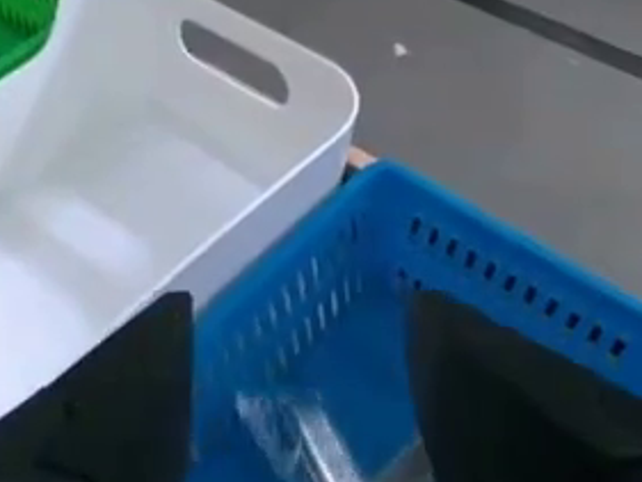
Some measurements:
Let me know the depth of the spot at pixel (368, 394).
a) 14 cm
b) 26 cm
b) 26 cm
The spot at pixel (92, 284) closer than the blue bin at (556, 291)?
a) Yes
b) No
b) No
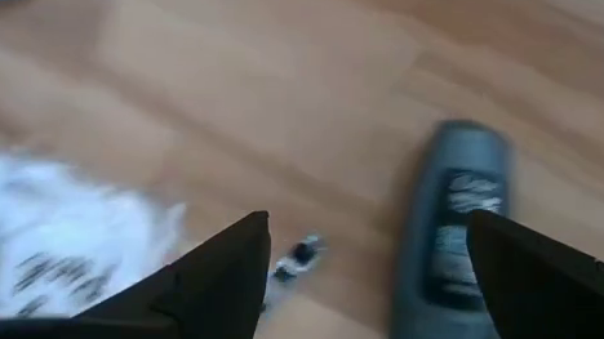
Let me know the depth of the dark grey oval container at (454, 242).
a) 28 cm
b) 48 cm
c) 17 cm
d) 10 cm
c) 17 cm
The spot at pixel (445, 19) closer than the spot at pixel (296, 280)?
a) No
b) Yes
b) Yes
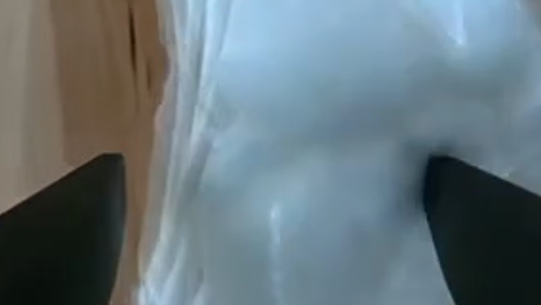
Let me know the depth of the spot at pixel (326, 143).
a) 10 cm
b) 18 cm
a) 10 cm
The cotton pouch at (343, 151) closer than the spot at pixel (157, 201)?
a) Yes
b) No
a) Yes
